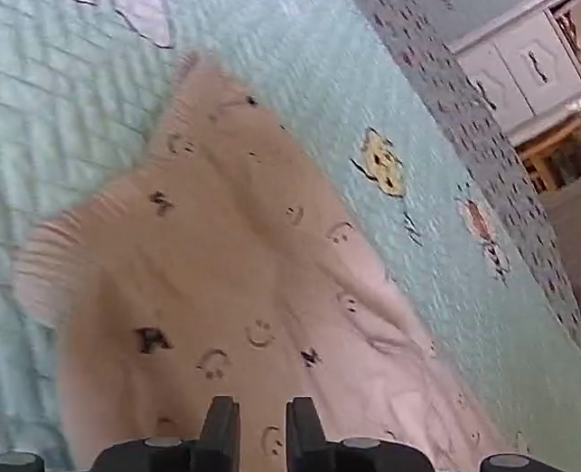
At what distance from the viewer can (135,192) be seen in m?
0.284

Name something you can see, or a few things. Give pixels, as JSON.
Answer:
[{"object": "cream-beige garment", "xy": [220, 278]}]

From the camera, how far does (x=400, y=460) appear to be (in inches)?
3.84

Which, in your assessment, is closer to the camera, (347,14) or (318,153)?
(318,153)

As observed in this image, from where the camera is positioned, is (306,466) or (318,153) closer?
(306,466)

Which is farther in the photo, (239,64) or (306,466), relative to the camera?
(239,64)

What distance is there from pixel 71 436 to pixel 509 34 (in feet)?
8.415

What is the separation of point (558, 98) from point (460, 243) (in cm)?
208.7

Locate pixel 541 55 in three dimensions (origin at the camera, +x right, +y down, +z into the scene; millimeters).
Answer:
(985, -708, 2468)

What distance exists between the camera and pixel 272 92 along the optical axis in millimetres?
481

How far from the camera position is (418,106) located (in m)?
0.916

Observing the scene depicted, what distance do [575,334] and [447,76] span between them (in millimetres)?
591

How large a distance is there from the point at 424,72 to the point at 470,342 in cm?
66.5

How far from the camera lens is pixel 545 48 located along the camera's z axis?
2451 mm

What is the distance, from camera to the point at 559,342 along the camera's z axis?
3.325 feet

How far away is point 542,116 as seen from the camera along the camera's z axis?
8.520 ft

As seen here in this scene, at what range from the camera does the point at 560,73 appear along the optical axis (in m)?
2.491

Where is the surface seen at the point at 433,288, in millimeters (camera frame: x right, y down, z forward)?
(125, 46, 584)
